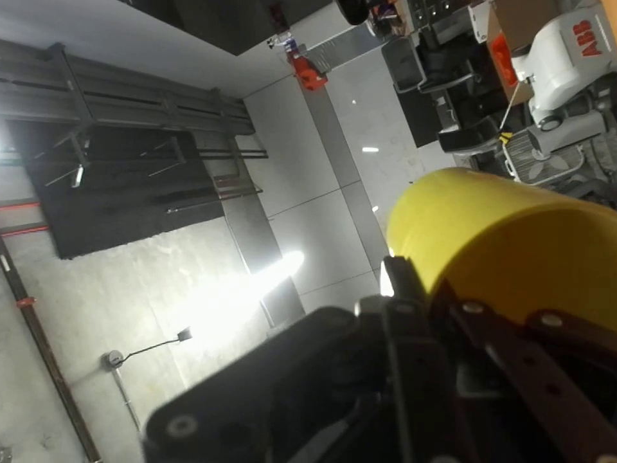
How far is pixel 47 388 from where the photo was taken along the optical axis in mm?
3306

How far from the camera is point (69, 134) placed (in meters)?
3.777

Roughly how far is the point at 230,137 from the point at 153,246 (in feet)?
6.411

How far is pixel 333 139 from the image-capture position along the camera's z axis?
18.941ft

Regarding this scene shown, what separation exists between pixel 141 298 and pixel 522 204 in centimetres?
440.6

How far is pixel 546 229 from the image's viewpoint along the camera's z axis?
180 millimetres

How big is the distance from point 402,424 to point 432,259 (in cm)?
7.7

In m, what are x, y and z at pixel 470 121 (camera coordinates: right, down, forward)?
(1.854, -1.260, 5.333)

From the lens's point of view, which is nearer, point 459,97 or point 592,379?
point 592,379

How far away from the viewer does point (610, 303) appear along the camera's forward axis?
6.32 inches

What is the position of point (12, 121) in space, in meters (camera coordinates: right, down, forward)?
(-2.158, -0.806, 3.522)

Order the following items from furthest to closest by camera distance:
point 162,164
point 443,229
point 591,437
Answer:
1. point 162,164
2. point 443,229
3. point 591,437

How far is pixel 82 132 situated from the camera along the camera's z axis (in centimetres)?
392.9

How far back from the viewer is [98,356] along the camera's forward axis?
146.60 inches

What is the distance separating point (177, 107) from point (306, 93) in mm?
1621

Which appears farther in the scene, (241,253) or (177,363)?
(241,253)

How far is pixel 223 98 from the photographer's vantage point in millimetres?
5903

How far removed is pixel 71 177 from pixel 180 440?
428.6 centimetres

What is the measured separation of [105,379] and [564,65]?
367.7cm

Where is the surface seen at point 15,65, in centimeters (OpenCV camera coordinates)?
(-205.0, -115.9, 337.6)

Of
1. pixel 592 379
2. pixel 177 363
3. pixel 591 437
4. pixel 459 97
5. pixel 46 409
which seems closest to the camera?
pixel 591 437

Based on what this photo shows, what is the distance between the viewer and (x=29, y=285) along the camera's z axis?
340.3 centimetres

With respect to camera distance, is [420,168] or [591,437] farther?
[420,168]
